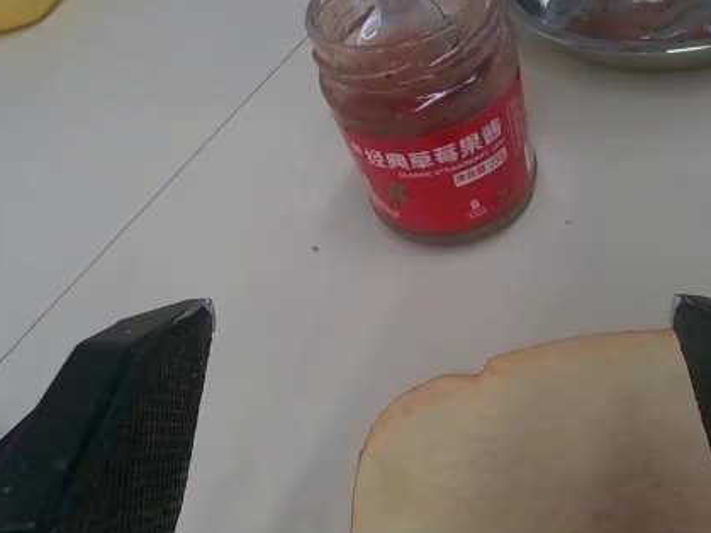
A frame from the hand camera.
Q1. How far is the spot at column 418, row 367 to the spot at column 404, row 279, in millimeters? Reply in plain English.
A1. The vector from the spot at column 418, row 367 to the spot at column 404, row 279 has a length of 34 millimeters.

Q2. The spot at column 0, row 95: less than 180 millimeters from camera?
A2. No.

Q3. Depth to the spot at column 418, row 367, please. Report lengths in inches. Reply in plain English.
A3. Relative to the camera, the spot at column 418, row 367 sits at a depth of 7.6 inches.

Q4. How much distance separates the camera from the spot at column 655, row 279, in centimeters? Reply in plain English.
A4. From the lens, the spot at column 655, row 279 is about 18.9 centimeters away.

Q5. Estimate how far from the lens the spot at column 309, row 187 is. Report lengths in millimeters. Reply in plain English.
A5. From the viewpoint of this photo, the spot at column 309, row 187 is 261 millimeters away.

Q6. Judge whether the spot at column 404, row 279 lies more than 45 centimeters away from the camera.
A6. No.

